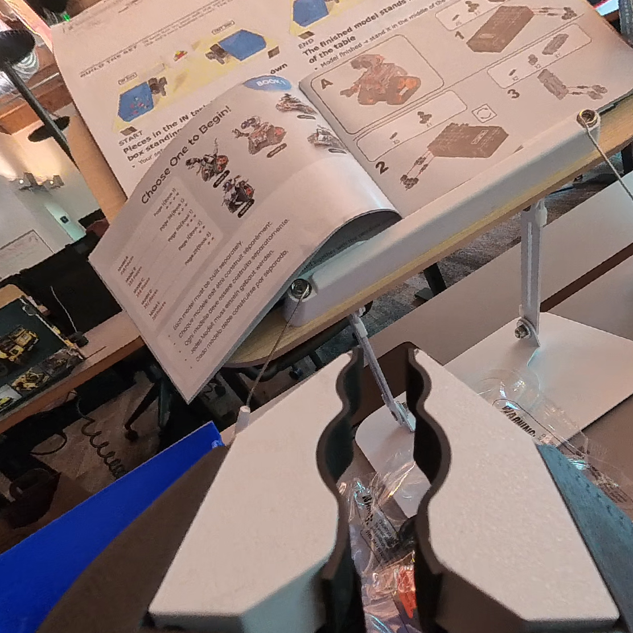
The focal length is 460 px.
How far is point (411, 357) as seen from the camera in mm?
129

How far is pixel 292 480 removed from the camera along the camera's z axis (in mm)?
83

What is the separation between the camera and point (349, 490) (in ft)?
1.024

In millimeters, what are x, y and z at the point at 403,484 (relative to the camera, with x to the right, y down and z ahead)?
(60, 117, 295)

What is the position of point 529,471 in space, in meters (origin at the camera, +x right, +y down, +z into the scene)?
(0.041, 0.029, 0.078)

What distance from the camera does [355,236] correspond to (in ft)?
0.900

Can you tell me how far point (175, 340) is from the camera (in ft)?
0.922

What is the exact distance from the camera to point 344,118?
0.310 m

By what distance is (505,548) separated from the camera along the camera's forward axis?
0.208 ft

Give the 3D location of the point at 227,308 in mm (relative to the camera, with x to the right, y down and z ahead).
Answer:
(-46, 0, 264)

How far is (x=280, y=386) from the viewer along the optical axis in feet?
7.163

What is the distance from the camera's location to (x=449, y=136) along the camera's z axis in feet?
0.950
